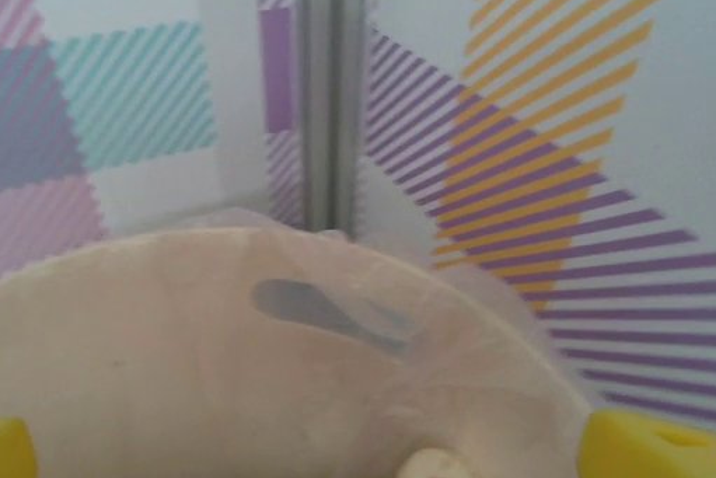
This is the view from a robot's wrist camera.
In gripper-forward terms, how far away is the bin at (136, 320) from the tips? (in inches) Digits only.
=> 5.5
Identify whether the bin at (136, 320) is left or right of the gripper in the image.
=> left
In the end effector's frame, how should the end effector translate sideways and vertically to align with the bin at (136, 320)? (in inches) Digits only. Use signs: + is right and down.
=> [-2.9, 2.8]
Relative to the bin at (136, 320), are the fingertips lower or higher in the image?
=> lower
